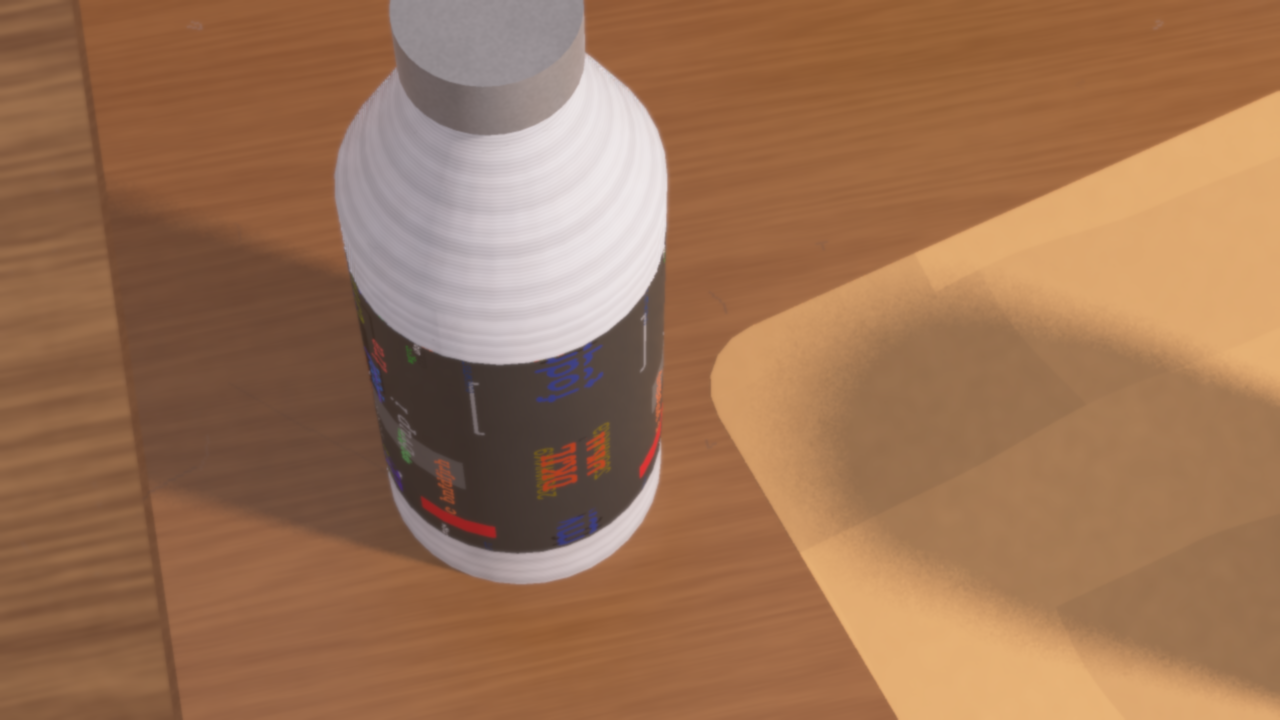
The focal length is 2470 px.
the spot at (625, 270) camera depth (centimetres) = 41.2
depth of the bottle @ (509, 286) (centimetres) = 40.4
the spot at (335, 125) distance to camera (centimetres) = 55.6
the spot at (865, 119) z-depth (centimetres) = 55.7
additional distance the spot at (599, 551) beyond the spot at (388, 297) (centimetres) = 8.5
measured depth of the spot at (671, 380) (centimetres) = 52.4
